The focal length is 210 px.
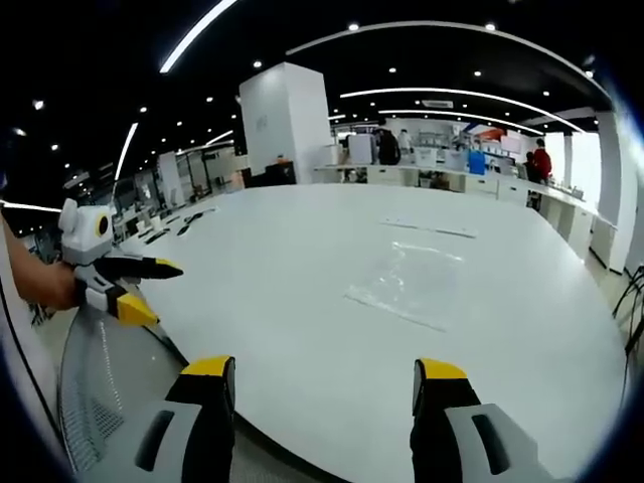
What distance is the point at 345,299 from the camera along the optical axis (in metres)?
0.33

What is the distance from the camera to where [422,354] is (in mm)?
217

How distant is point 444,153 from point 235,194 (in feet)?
7.75

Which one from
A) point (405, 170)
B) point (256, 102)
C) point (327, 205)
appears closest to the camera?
point (327, 205)

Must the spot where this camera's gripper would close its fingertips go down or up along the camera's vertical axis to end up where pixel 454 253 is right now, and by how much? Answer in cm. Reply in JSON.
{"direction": "up", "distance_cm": 6.6}

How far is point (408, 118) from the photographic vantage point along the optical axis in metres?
5.10

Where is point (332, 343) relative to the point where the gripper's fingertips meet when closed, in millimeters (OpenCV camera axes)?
(1, 54, 128)

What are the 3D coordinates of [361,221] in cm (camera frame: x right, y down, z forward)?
(11.6, -10.9, 62.8)

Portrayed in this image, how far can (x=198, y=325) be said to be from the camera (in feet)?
0.98

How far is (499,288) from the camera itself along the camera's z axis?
11.13 inches

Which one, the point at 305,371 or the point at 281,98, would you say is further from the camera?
the point at 281,98

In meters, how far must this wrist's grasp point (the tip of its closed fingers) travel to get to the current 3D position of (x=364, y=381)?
0.11

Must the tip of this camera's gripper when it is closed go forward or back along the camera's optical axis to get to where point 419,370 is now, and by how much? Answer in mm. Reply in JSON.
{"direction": "back", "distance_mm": 40}

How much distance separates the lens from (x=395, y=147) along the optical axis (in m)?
2.22

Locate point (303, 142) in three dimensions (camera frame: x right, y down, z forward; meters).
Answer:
(-0.284, -1.651, 2.704)

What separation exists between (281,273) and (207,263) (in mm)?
237

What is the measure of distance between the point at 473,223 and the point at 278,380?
2.187ft

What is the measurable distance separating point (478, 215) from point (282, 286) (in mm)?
694

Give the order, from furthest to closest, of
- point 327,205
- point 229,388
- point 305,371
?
point 327,205
point 305,371
point 229,388

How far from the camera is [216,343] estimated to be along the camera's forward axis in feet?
0.87

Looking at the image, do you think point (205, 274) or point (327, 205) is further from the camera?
point (327, 205)

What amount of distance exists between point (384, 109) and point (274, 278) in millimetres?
6649

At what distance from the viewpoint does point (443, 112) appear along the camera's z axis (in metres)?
4.45

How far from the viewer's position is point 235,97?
10.247 ft

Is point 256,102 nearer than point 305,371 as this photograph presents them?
No

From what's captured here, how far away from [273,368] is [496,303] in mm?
350

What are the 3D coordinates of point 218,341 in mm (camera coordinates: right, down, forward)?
(-153, 123, 268)
